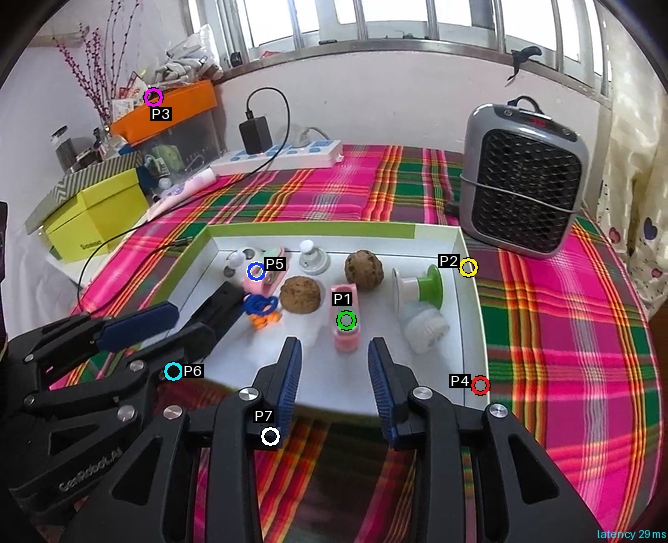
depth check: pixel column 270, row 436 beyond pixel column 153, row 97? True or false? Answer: false
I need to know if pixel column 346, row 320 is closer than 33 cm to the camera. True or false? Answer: true
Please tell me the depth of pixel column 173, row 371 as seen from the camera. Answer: 9.5 cm
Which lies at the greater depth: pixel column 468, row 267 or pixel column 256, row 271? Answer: pixel column 256, row 271
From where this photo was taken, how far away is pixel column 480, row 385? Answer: 11.0 cm
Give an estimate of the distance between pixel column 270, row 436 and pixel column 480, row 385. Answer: 10.6 cm
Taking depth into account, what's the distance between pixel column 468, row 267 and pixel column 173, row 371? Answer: 18.4 cm
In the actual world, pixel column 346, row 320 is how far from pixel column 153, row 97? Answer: 56.7 cm
